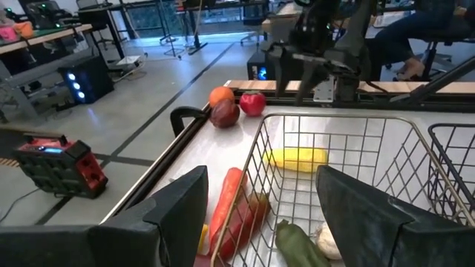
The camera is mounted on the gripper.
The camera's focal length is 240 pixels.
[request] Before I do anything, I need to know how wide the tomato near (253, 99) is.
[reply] 6.6 cm
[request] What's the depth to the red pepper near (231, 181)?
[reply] 41.1 cm
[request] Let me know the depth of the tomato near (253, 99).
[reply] 61.8 cm
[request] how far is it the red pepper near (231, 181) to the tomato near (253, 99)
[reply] 27.2 cm
